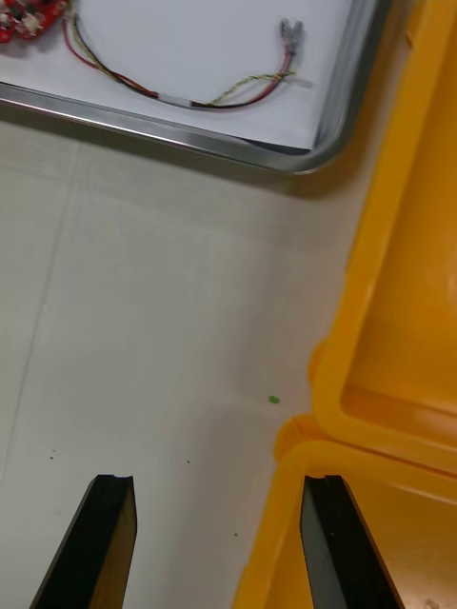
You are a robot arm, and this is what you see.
Measured point to point, the surface at (122,445) and the surface at (317,275) are 0.196 m apart.
The distance from the camera to the surface at (208,590) is 0.291 m.
The surface at (122,445) has a depth from the camera of 0.289 m.
The distance between the lens and the surface at (234,30) is 0.268 m.
Relative to the camera, the surface at (366,491) sits at a depth of 0.274 m.
